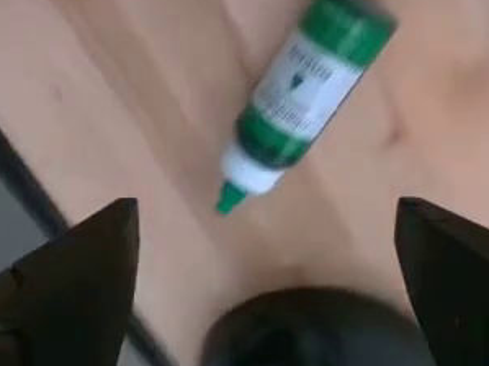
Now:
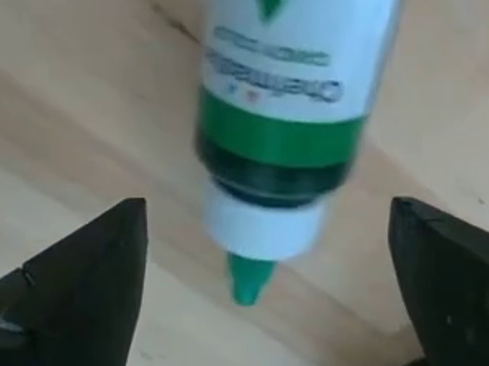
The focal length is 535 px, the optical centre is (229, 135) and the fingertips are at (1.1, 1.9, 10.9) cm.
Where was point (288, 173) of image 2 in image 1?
[271, 153]
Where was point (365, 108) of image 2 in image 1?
[313, 137]
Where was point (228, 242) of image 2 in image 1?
[228, 175]
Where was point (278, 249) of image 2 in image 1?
[252, 188]
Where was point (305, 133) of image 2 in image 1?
[286, 137]
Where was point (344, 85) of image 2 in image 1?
[310, 124]
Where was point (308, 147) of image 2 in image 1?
[285, 144]
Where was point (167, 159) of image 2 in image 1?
[207, 127]
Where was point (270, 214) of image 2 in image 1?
[254, 168]
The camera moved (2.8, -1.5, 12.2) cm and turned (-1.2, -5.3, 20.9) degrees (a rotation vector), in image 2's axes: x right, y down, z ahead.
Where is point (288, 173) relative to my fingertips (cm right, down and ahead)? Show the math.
Same point in image 1: (271, 153)
Lens distortion: small
With the camera's turn undone = (271, 153) rotated by (1.2, 5.3, -20.9) degrees = (322, 117)
Shift in y = 117 - 173 = -56 px
Pixels from centre = 117 - 135 = -18 px
Depth = (focal length · move down - pixels from centre · move ahead) / shift = (535 · (-1.5) - (-18) · 12.2) / (-56) = (-802.5 - (-219.6)) / (-56) = -582.9 / (-56) = 10.4 cm
Right of the camera = (x - centre x) · depth / focal length = (288 - 229) · 10.4 / 535 = 1.1 cm
Down from the camera = (y - centre y) · depth / focal length = (173 - 135) · 10.4 / 535 = 0.7 cm
From the fingertips = (right, down, depth) - fingertips = (1.1, 0.7, 10.4) - (1.1, 1.9, 10.9) = (0.0, -1.2, -0.5) cm
Between the fingers? maybe
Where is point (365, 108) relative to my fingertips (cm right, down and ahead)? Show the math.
Same point in image 1: (313, 137)
Lens distortion: small
With the camera's turn undone = (313, 137) rotated by (1.2, 5.3, -20.9) degrees = (357, 86)
Shift in y = 86 - 108 = -22 px
Pixels from centre = 86 - 135 = -49 px
Depth = (focal length · move down - pixels from centre · move ahead) / shift = (535 · (-1.5) - (-49) · 12.2) / (-22) = (-802.5 - (-597.8)) / (-22) = -204.7 / (-22) = 9.3 cm
Right of the camera = (x - centre x) · depth / focal length = (365 - 229) · 9.3 / 535 = 2.4 cm
Down from the camera = (y - centre y) · depth / focal length = (108 - 135) · 9.3 / 535 = -0.5 cm
From the fingertips = (right, down, depth) - fingertips = (2.4, -0.5, 9.3) - (1.1, 1.9, 10.9) = (1.3, -2.4, -1.6) cm
Between the fingers? no
